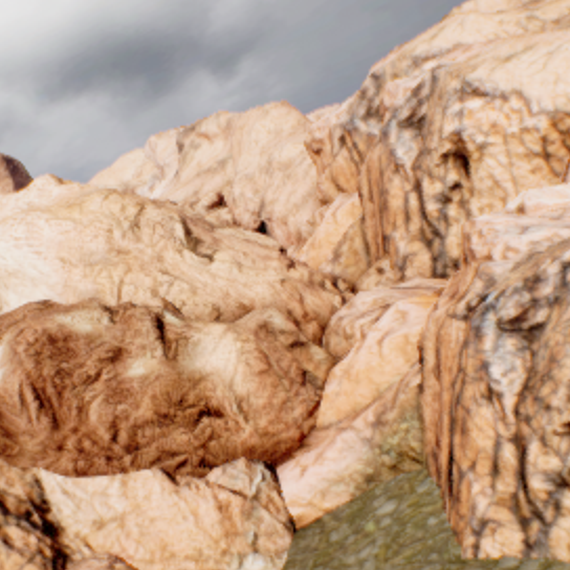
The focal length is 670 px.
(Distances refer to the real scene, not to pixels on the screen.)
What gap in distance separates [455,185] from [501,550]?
84.7 ft

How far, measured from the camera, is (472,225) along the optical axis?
2783cm

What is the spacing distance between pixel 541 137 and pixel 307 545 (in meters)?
25.0

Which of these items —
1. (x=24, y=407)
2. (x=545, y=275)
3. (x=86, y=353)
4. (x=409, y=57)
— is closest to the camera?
(x=545, y=275)

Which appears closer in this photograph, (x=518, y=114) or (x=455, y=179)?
(x=518, y=114)

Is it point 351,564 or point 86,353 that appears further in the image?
point 86,353

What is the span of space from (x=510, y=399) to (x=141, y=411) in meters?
16.0

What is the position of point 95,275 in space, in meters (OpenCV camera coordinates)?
(-11.22, -0.48, 38.33)

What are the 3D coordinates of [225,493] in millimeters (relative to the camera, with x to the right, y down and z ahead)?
(-2762, 9352, 29283)

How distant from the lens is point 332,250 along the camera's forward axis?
58.8 m

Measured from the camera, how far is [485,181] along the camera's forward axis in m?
40.8

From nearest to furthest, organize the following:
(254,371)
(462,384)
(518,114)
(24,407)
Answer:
(462,384), (24,407), (254,371), (518,114)

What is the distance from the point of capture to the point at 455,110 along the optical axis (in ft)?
137

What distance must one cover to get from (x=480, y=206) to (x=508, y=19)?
22.8 meters

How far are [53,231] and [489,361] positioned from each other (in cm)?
2761

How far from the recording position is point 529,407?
66.3 feet

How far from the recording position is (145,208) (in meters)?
40.0

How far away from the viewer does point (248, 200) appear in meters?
78.3

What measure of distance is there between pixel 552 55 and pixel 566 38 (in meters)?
1.40

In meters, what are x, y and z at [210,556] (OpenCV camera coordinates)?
(-3.15, 11.23, 26.85)

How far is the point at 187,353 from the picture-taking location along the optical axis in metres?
32.2

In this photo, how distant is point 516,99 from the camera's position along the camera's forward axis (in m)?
39.3

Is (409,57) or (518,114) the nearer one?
(518,114)
